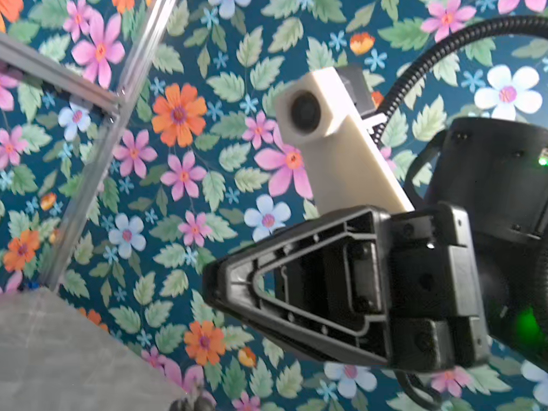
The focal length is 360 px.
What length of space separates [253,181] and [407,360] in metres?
0.572

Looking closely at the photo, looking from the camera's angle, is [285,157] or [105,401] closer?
[105,401]

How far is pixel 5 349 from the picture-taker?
0.482 metres

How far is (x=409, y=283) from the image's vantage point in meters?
0.182

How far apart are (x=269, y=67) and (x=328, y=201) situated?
55.1cm

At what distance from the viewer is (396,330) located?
0.560ft

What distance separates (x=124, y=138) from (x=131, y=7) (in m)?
0.238

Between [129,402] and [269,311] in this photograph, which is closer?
[269,311]

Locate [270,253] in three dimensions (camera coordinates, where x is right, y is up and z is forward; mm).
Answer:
(-3, -19, 155)

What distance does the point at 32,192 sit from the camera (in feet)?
1.935

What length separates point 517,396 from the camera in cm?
69.1

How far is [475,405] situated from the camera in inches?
27.38

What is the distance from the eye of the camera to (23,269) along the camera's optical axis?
25.62 inches

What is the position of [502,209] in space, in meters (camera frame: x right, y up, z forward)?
(0.121, -0.002, 0.232)

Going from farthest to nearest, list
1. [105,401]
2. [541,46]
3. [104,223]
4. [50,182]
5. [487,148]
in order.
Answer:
1. [104,223]
2. [541,46]
3. [50,182]
4. [105,401]
5. [487,148]

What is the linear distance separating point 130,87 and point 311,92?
627mm

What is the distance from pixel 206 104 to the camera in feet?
2.381

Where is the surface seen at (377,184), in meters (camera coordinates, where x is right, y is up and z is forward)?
(0.052, 0.010, 0.210)

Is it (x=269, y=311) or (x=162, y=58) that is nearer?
(x=269, y=311)

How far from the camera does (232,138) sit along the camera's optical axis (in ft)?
2.367

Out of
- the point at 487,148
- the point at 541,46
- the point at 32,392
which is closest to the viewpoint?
the point at 487,148

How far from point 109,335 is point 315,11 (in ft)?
2.300

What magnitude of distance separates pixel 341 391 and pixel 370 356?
0.618 m
